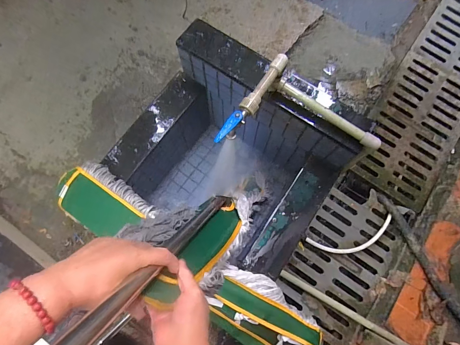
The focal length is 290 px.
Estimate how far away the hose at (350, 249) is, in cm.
116.3
